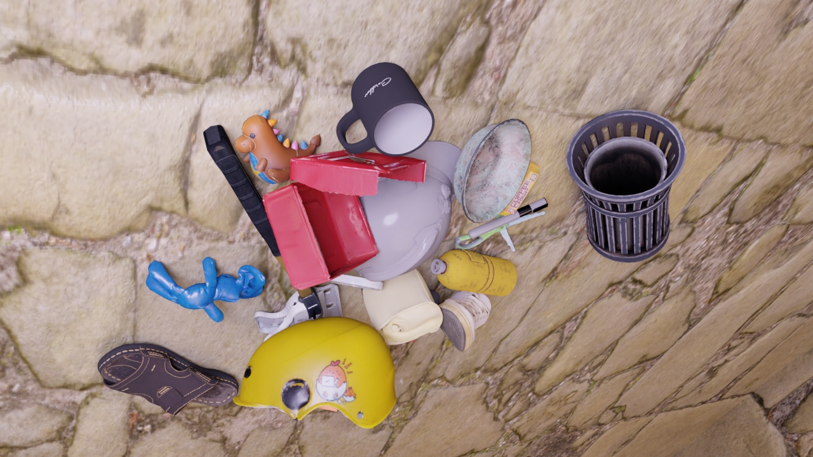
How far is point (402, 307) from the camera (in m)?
0.929
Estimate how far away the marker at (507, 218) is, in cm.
97.5
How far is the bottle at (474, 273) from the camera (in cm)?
102.5
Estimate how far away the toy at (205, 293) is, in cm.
83.2
